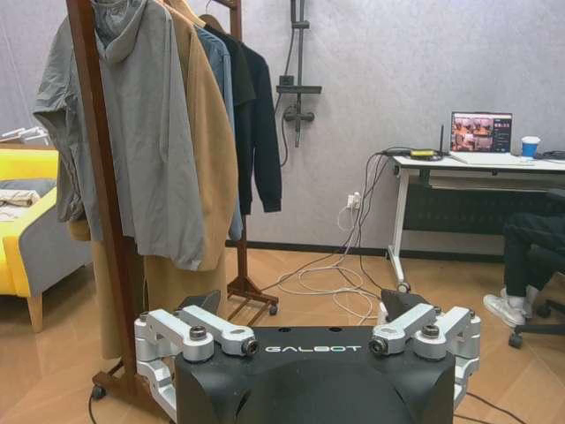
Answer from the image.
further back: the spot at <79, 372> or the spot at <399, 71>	the spot at <399, 71>
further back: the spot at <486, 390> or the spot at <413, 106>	the spot at <413, 106>
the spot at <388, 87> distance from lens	7.0 feet
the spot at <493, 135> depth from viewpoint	6.4 feet
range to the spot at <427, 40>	6.6 feet
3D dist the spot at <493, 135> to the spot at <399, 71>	2.2 feet
